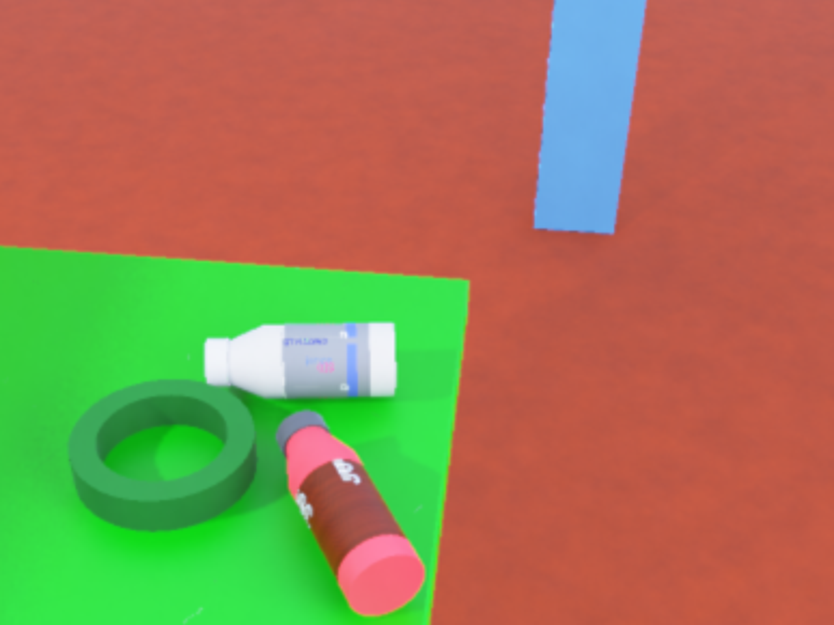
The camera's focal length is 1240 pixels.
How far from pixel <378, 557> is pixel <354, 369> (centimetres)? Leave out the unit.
16.6
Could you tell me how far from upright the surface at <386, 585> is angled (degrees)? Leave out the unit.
0
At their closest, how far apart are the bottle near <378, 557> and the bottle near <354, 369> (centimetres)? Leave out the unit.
3.7
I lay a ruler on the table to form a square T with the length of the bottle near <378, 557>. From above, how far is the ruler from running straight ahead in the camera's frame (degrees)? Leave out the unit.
66
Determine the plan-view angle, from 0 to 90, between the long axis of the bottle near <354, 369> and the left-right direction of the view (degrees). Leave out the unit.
3
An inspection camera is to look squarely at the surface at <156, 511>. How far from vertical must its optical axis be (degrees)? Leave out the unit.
89
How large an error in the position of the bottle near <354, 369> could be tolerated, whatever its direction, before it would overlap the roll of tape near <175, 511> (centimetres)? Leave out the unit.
0.5
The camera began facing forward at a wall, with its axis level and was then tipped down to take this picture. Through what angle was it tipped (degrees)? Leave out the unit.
36
